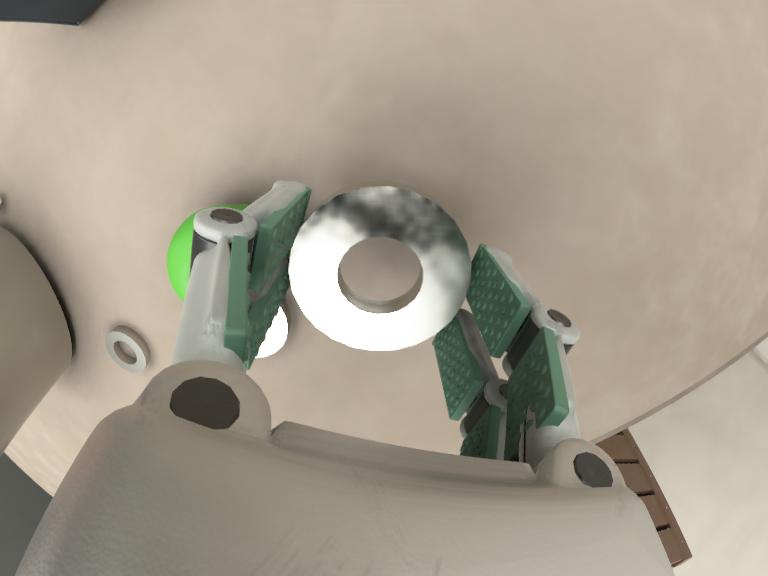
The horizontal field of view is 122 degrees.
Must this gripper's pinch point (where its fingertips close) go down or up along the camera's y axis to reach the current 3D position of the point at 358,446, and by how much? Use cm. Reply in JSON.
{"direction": "down", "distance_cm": 1.9}

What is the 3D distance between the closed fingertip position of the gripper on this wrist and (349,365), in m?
0.108

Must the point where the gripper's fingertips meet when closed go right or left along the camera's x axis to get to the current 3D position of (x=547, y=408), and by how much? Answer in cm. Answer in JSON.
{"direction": "right", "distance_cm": 3.4}

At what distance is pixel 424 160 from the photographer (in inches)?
6.47

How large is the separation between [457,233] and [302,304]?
64mm

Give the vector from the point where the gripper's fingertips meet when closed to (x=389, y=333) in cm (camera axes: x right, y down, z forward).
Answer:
(0.5, 1.7, 1.5)

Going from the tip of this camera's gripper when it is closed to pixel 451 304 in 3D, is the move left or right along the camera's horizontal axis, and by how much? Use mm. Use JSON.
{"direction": "right", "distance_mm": 28}

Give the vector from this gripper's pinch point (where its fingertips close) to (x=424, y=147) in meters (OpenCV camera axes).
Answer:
(0.021, -0.067, 0.032)

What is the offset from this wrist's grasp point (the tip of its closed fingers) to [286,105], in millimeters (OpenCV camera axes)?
(-43, -86, 21)

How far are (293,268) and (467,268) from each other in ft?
0.210

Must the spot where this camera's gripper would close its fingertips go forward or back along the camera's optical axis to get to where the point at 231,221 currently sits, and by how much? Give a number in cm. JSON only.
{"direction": "back", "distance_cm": 5.2}

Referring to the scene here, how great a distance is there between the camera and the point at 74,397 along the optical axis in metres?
0.255

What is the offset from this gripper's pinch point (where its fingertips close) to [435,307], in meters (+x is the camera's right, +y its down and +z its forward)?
(0.022, 0.007, 0.009)

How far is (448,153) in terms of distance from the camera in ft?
0.533

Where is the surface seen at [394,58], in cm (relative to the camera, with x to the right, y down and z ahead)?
(0.5, -10.4, 14.1)

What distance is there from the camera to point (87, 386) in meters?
0.245

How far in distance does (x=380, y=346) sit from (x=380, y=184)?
6.6 cm

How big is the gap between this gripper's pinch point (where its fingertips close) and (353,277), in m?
0.067

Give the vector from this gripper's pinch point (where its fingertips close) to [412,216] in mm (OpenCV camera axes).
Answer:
(12, -25, -8)

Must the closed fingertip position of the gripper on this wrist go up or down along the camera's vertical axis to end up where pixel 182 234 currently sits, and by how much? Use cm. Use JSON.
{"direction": "up", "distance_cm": 2.4}
